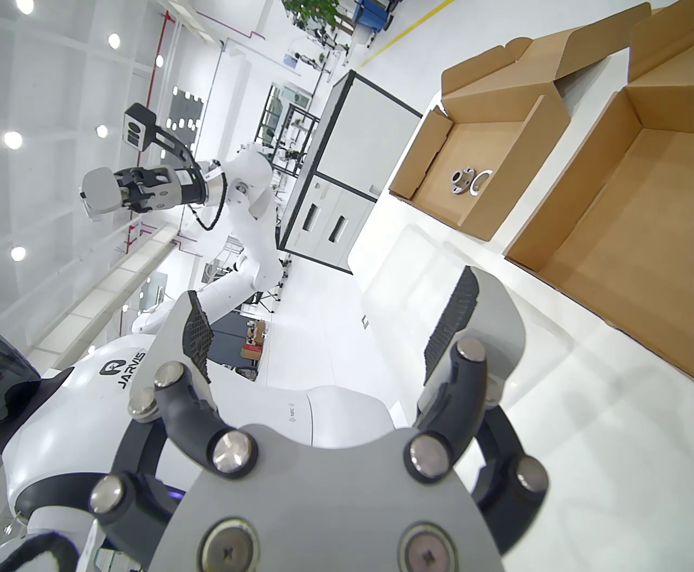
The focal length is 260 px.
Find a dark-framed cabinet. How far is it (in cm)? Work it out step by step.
Pixel: (335, 179)
Edge pixels: (304, 257), (383, 89)
Size in pixels = √((383 - 304)² + (257 - 89)²) = 186 px
Physical size ≈ 75.5 cm
Distance from the camera = focal length × physical size / size in pixels = 260 × 75.5 / 186 = 105.5 cm
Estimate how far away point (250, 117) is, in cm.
543.9
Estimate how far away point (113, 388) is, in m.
0.36
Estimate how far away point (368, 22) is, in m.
4.05
